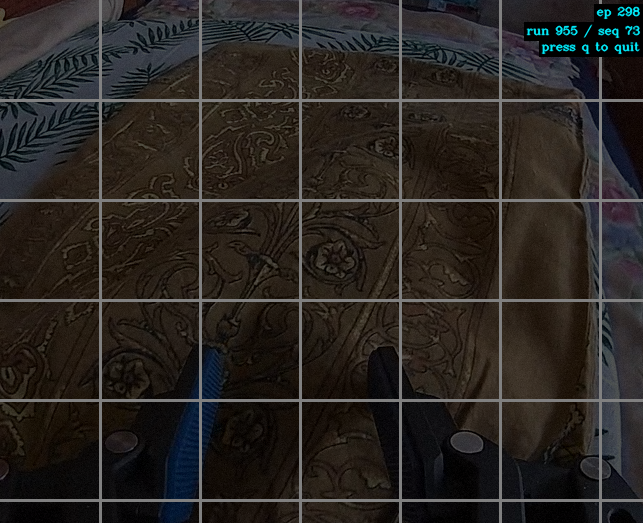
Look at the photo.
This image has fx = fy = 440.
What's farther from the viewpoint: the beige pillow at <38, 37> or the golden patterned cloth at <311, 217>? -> the beige pillow
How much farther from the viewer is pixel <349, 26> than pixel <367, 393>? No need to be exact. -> about 39 inches
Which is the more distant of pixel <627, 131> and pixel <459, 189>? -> pixel <627, 131>
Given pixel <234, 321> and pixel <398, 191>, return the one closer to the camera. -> pixel <234, 321>
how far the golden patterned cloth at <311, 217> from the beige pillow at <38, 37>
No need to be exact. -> about 20 inches
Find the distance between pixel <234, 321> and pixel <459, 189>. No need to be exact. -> about 4 inches
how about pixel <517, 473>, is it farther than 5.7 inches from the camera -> no
